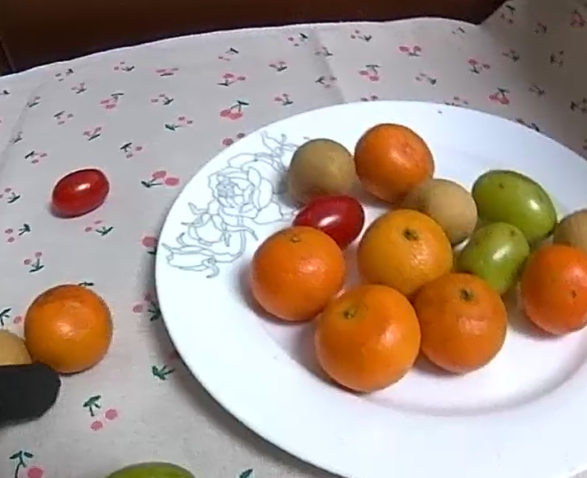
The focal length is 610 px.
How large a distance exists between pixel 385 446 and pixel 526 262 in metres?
0.09

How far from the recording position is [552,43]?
14.00 inches

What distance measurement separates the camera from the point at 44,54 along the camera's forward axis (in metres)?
0.45

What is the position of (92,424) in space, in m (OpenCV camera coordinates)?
(-0.067, 0.062, 0.191)

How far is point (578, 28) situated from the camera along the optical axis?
33.4 centimetres

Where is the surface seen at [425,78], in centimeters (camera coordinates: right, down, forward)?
(8.2, -9.6, 35.5)

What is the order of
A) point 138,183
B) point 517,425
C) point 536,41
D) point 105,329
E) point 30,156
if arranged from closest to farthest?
point 517,425, point 105,329, point 138,183, point 30,156, point 536,41

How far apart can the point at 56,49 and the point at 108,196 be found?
0.23 meters

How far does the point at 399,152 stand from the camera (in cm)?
24.7

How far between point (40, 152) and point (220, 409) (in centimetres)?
20.0

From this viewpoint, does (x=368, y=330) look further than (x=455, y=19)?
No

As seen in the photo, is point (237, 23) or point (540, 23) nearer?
point (540, 23)

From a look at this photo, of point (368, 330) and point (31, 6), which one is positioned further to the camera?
point (31, 6)

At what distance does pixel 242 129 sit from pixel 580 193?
17.1 centimetres

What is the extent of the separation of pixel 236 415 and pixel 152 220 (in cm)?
12.0

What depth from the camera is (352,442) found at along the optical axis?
17.1 centimetres

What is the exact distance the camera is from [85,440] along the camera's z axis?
186 millimetres

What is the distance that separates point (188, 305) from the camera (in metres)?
0.21

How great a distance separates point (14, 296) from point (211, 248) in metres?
0.09

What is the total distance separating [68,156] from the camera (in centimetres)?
31.3

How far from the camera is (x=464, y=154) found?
0.937ft

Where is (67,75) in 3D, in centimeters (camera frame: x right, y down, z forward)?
(-14.4, -11.4, 38.2)

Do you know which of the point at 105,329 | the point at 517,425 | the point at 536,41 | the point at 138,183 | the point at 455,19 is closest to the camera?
the point at 517,425
